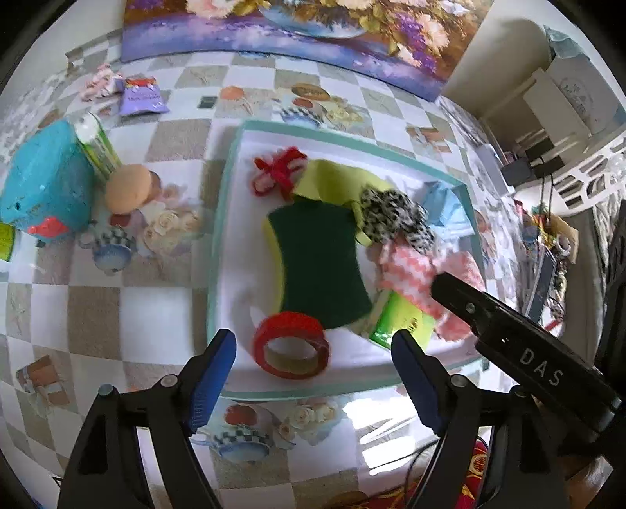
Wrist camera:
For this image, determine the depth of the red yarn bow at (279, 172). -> About 18.8 centimeters.
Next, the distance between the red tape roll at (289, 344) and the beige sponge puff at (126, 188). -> About 20.2 centimeters.
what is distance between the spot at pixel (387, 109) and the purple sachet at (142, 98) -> About 33.6 centimeters.
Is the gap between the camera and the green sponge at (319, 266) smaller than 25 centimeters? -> Yep.
